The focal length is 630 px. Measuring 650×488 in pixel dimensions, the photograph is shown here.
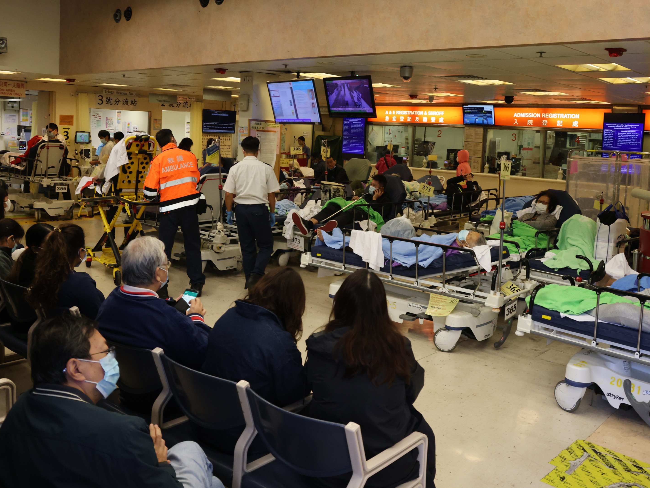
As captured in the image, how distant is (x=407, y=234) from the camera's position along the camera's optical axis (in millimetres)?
6101

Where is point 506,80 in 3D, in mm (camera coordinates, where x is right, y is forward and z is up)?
(2738, 9370, 2464)

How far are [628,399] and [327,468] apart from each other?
2555mm

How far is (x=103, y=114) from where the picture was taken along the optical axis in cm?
1812

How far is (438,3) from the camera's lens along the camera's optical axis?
19.3 feet

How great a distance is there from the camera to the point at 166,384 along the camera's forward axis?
2676 millimetres

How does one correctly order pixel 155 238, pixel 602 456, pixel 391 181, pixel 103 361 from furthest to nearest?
pixel 391 181, pixel 602 456, pixel 155 238, pixel 103 361

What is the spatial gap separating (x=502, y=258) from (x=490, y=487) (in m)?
3.16

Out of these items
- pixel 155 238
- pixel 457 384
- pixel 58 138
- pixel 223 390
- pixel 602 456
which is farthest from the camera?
pixel 58 138

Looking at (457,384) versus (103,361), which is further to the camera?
(457,384)

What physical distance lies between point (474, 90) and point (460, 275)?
6.65 metres

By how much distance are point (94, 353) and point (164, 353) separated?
88cm

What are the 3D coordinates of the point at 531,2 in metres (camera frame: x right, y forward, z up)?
(1.75, 5.28, 2.04)

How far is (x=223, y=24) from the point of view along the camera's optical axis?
807cm

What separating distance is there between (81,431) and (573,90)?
34.8 ft

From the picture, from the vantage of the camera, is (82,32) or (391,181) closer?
(391,181)

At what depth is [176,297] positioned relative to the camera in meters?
6.68

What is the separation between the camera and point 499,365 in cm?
499

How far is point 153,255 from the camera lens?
2853 mm

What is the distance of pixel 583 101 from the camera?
521 inches

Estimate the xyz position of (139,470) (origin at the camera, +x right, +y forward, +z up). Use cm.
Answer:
(-50, 170, -61)

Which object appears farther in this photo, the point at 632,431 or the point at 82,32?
the point at 82,32

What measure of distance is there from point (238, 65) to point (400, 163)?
570 cm
